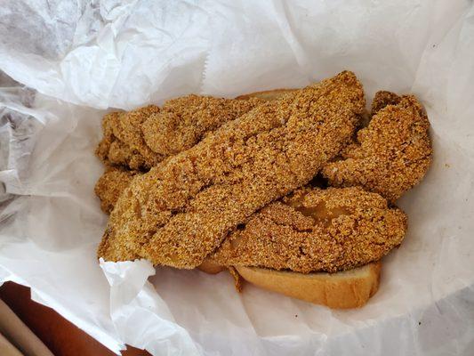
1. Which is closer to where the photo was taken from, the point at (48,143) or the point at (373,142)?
the point at (373,142)
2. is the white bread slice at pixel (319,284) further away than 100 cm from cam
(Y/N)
N
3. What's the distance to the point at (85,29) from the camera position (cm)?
approximately 59 cm
